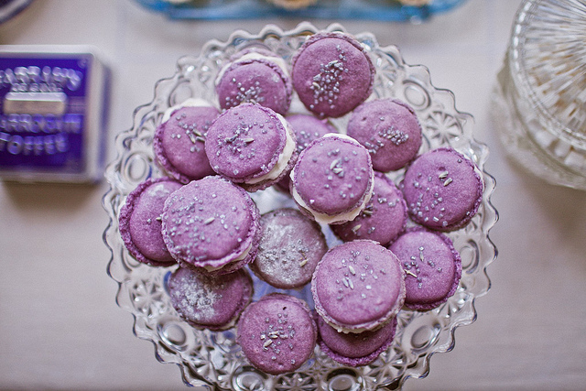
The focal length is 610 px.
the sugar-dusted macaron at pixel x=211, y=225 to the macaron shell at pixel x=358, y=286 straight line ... 7.2 cm.
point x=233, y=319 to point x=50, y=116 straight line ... 16.6 cm.
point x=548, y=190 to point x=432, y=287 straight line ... 11.5 cm.
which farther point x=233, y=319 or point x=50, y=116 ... Point x=50, y=116.
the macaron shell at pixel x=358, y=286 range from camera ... 27.7 cm.
